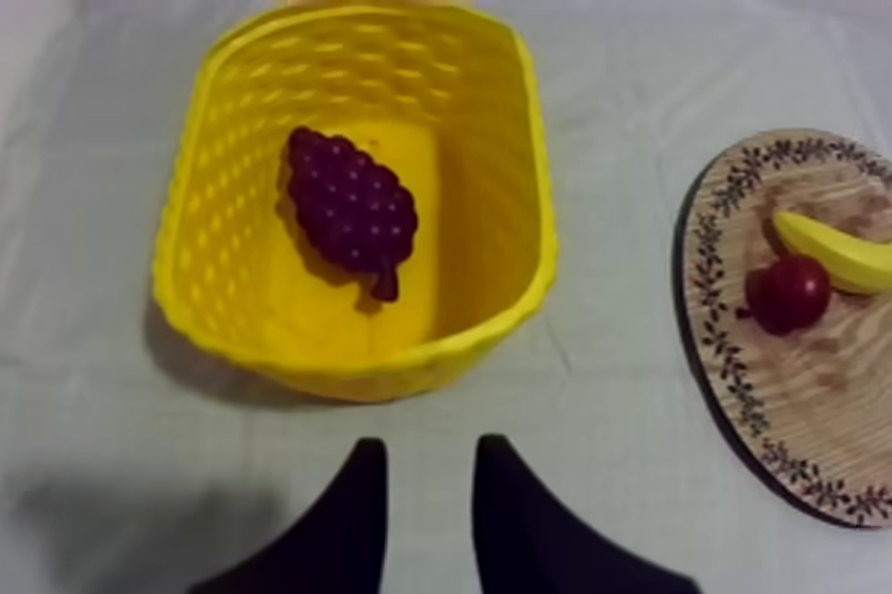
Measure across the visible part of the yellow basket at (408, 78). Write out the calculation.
Real span: about 19.0 cm
Edges: (168, 204), (550, 204)
Span in pixels = 550 - 168 = 382 px
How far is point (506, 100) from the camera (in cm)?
34.7
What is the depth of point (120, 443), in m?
0.357
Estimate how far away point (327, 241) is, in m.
0.363
